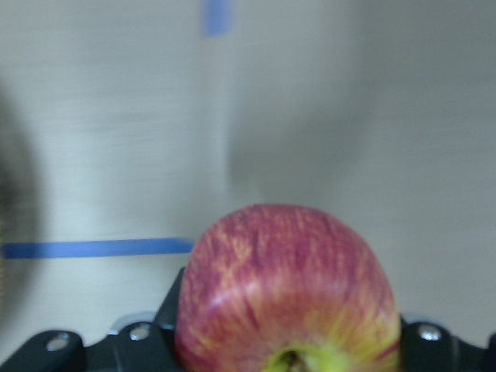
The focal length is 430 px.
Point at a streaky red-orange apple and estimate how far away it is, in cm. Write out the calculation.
Pixel: (285, 293)
Endpoints: (181, 288), (390, 288)
Size in the image = 390 - 181 = 209 px
Real size ≈ 5.7 cm
Distance = focal length · real size / size in the image = 430 · 5.7 / 209 = 11.7 cm
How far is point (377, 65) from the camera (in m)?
0.237
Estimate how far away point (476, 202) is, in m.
0.249
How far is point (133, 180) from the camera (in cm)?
25.1
